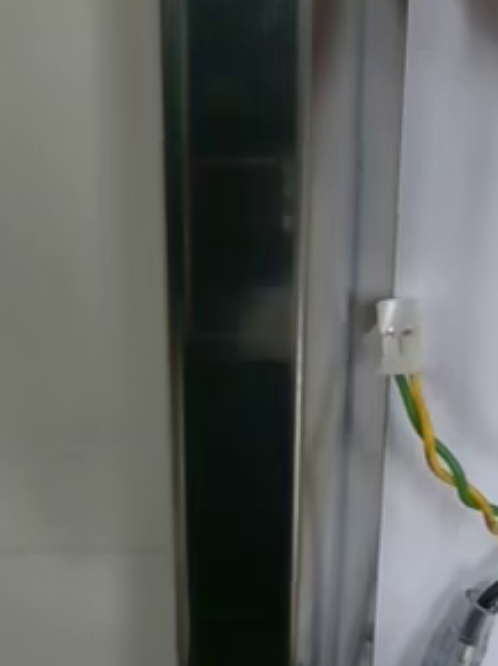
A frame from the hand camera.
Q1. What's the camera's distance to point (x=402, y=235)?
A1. 4.0 inches

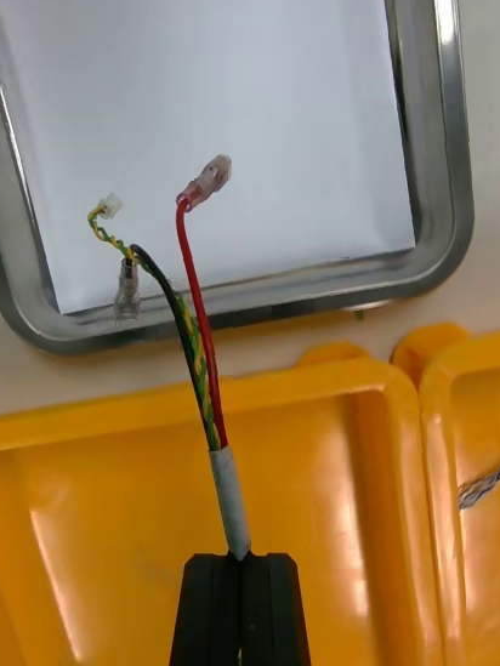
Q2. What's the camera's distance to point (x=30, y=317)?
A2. 10.4 inches

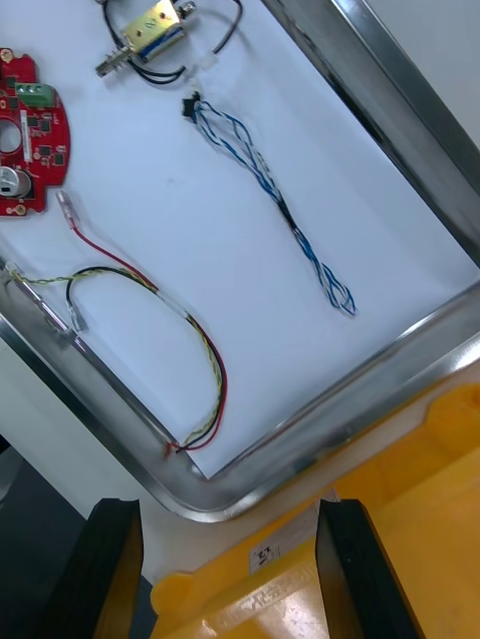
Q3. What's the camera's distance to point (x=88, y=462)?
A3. 11.2 inches

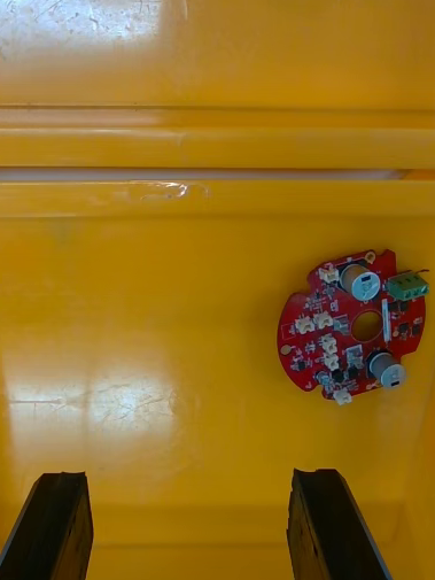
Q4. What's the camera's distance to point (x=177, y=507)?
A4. 12.7 inches

